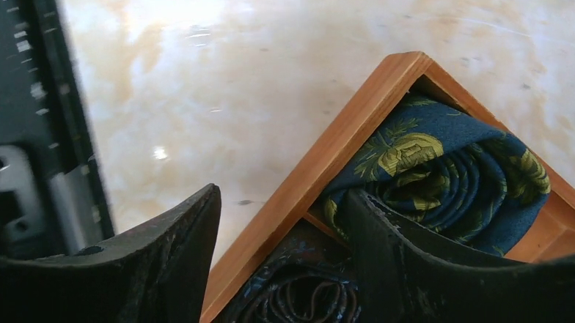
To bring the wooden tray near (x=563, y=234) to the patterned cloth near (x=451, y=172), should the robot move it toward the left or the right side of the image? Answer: Left.
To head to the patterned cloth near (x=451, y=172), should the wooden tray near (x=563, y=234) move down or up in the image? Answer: Up.
